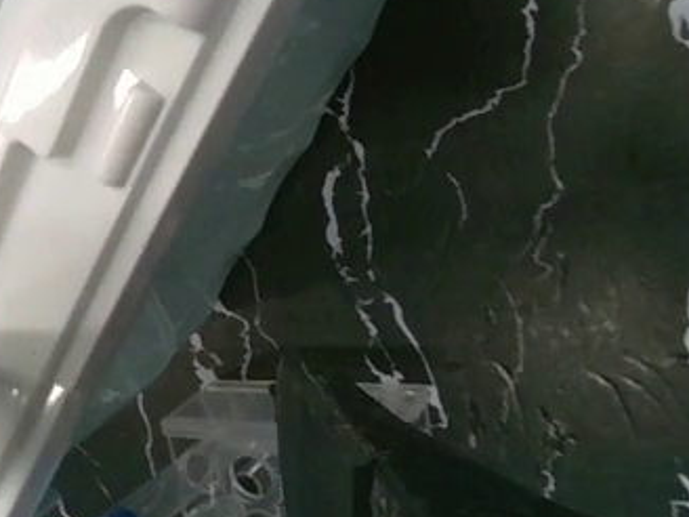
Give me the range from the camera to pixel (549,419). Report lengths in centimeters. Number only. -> 27.4
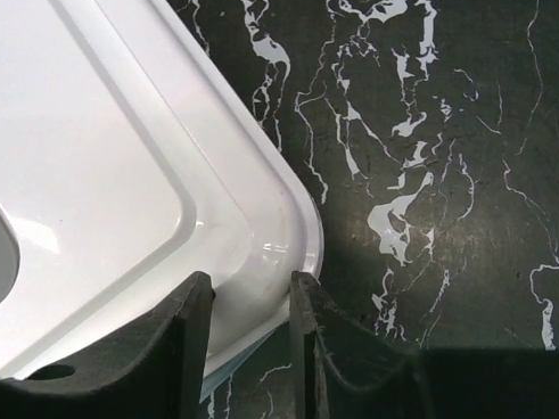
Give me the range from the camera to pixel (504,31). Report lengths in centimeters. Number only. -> 30.2
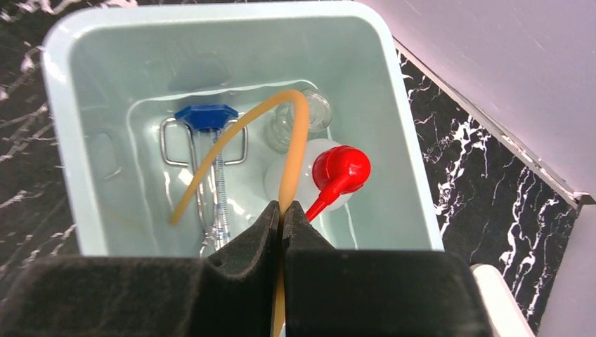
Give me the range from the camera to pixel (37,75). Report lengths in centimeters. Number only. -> 27.1
